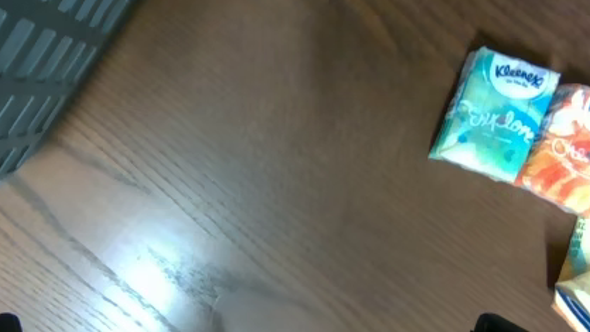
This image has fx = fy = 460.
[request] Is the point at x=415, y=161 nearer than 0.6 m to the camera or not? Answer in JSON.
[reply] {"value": true}
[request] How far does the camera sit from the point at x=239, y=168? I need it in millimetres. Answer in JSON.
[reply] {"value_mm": 322}
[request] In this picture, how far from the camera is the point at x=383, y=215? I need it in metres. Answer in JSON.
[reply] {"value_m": 0.333}
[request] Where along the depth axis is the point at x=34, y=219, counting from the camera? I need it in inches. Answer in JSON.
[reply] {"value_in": 12.3}
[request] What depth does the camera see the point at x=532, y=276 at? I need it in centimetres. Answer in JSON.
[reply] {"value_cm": 34.5}
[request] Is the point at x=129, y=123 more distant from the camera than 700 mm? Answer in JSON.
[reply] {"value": false}
